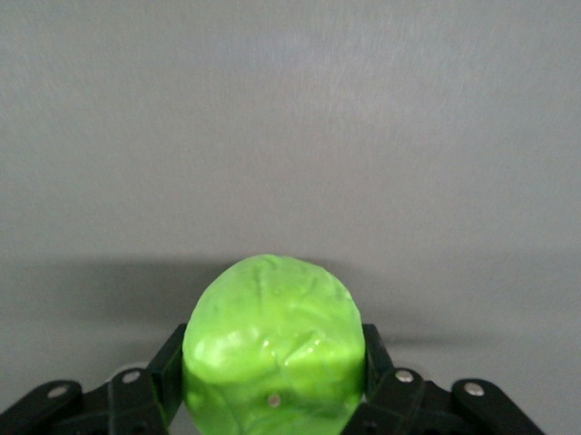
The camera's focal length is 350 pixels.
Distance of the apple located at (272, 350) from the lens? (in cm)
11.5
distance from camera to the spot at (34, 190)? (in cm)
17.2
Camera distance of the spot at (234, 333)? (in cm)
11.7
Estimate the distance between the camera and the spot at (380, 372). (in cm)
11.7
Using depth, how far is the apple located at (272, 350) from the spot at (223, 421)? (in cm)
3.0
